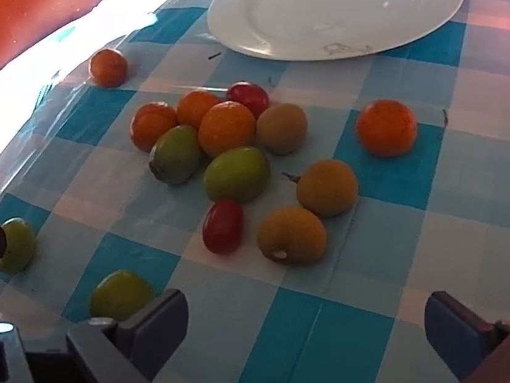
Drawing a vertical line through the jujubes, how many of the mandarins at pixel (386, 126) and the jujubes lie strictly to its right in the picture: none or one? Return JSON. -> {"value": "one"}
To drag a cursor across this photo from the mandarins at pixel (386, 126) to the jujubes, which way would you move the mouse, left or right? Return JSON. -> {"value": "left"}
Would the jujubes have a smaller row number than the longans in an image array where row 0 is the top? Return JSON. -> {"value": "yes"}
